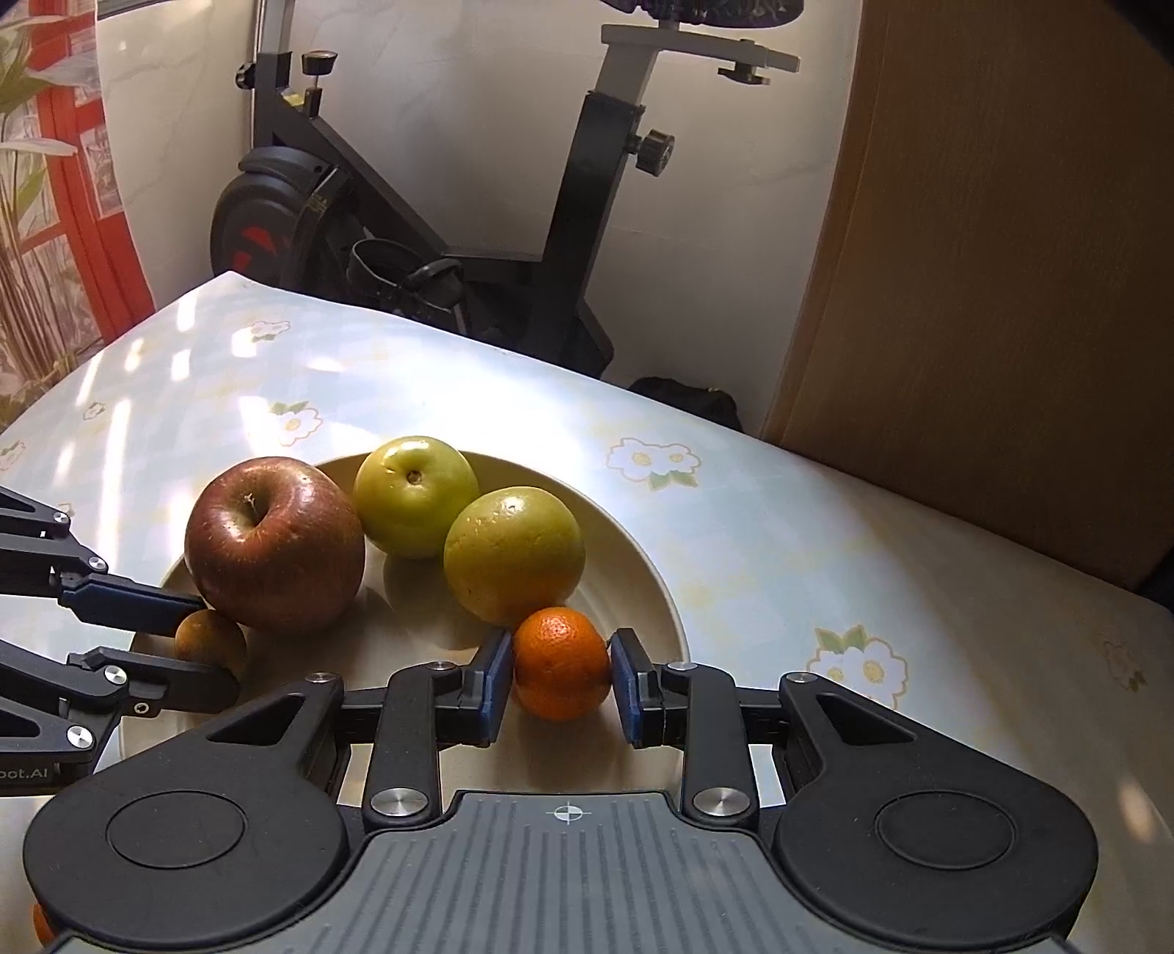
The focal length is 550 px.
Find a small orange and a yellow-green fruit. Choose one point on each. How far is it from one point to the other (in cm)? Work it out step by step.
Small orange: pixel (562, 665), depth ≈ 13.2 cm
Yellow-green fruit: pixel (514, 555), depth ≈ 16.8 cm
Offset in the image plane ≈ 2.9 cm
Depth offset = 16.8 − 13.2 = 3.6 cm
Total distance = √(offset in the image plane² + depth offset²) = √(2.9² + 3.6²) = 4.6 cm
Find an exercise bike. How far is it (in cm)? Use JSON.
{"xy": [499, 274], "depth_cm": 68.8}
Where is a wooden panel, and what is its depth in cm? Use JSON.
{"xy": [991, 257], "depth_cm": 17.7}
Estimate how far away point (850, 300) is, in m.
0.234
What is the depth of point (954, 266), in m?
0.192
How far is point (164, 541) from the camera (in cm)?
22.1
